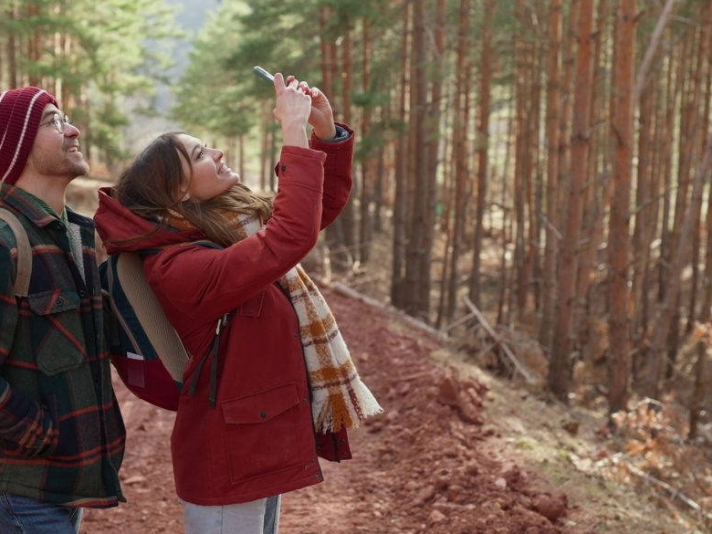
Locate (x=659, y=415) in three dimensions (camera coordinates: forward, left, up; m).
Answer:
(9.49, -3.10, -1.52)

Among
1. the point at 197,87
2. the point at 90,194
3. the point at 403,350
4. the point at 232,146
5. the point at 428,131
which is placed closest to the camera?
the point at 403,350

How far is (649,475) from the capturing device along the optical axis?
8028mm

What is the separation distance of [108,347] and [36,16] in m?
22.1

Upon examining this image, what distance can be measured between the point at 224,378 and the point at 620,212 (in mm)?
8380

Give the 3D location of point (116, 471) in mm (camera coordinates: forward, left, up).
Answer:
(2656, 719, -615)

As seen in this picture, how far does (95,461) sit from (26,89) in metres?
1.11

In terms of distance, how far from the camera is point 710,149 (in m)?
10.4

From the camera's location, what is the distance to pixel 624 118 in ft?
32.7

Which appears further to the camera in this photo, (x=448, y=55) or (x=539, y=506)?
(x=448, y=55)

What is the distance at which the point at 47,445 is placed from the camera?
2.42 metres

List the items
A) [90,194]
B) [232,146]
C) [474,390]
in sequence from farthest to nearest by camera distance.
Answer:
[232,146], [90,194], [474,390]

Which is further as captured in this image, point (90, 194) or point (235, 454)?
point (90, 194)

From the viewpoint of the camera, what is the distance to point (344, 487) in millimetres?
5860

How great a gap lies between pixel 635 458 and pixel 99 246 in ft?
27.0

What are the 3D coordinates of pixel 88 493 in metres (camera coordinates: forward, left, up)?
(2.50, 0.76, -0.64)

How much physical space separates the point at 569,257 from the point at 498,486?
242 inches

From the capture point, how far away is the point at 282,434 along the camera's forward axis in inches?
102

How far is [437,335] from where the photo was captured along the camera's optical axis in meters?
13.2

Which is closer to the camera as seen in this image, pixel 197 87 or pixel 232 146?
pixel 197 87

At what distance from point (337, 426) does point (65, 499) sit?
0.82 m

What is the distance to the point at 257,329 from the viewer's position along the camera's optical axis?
8.50 feet

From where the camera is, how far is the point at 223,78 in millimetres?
33369
